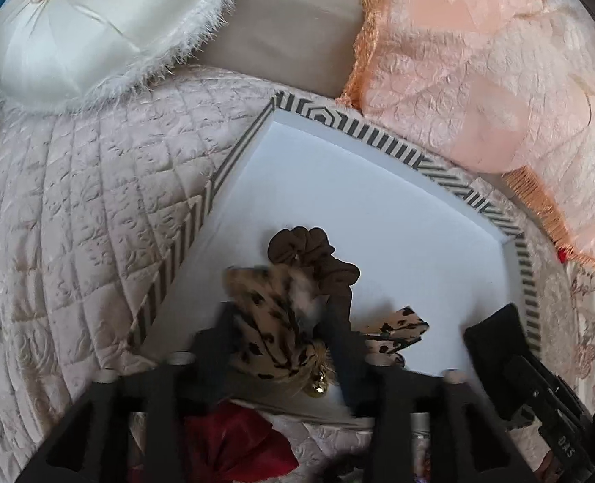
At what distance from the camera does the spot at (393, 272) appear, in centimeters?
18.8

I'm trying to tell which is farther from the camera, the spot at (423, 391) or the spot at (317, 107).
spot at (317, 107)

What's the z-distance of the spot at (149, 157) from the camera, in centimeters?
18.1

What's the distance from my viewpoint to the spot at (411, 453), in centimeters?
4.1

